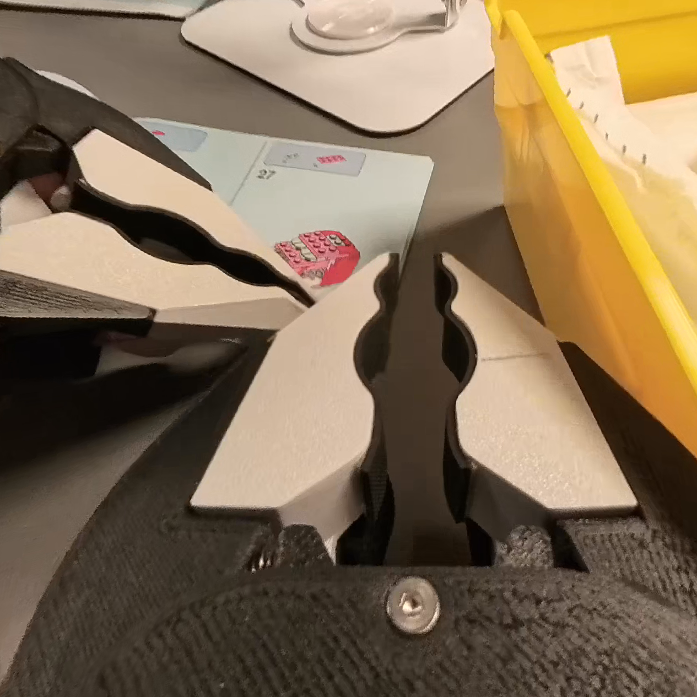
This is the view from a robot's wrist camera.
The yellow bin at 604,284 nearer to the lens than the point at 375,357? True or false? -> true
What's the length of the vector from the point at 375,357 to the yellow bin at 604,284? -> around 54 mm
How far does the point at 387,506 lie from the point of view of this shot? -> around 157 mm
What is the distance between the point at 387,506 and the point at 66,178, measured point to point? -> around 152 mm
Does the point at 165,273 sit beyond the 70 mm mark from the camera? True or false? -> true
